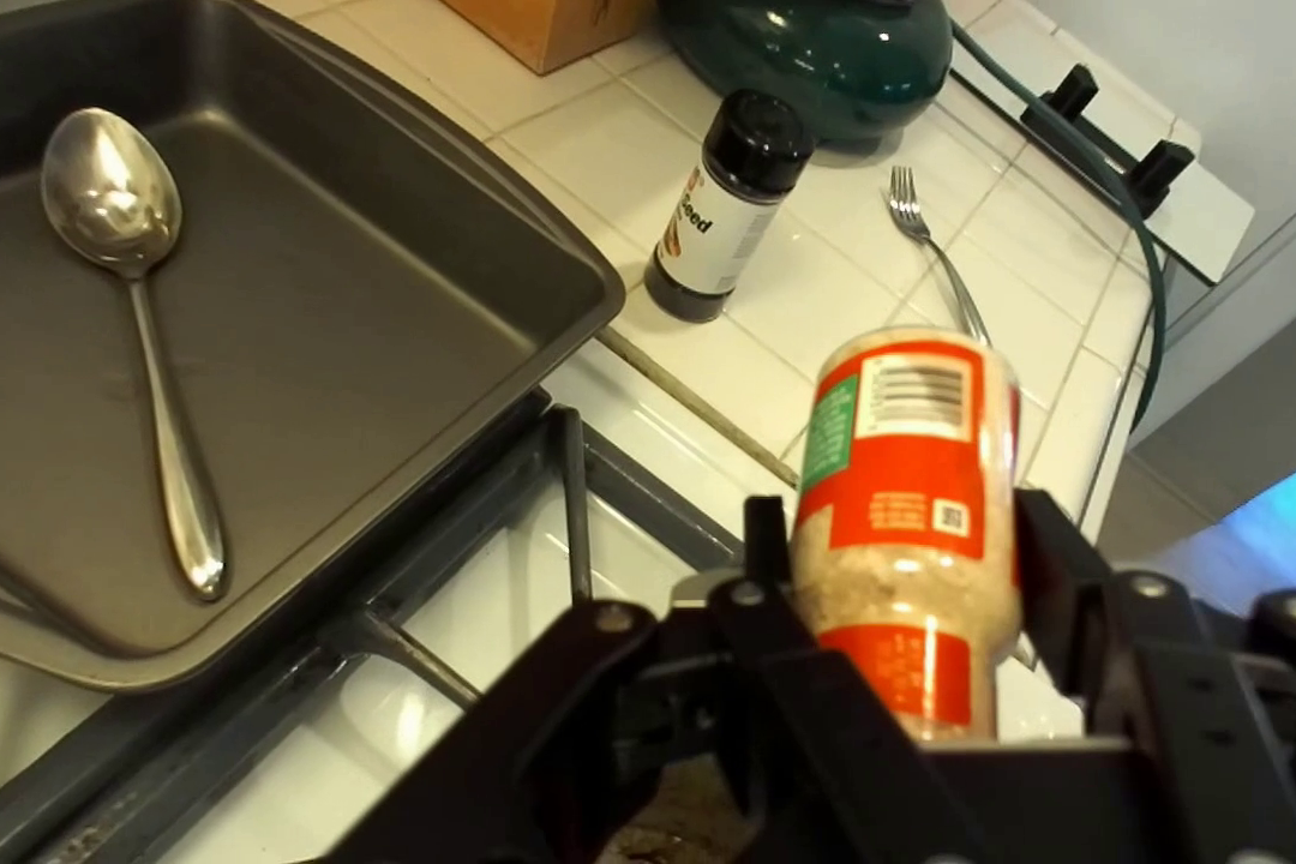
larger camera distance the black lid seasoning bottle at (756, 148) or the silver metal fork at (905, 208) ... the silver metal fork
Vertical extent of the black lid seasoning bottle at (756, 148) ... 11.3 centimeters
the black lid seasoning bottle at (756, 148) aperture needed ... 4.1 centimeters
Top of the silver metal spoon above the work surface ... 5.1 centimeters
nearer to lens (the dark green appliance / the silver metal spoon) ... the silver metal spoon
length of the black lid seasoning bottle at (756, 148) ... 11.4 centimeters
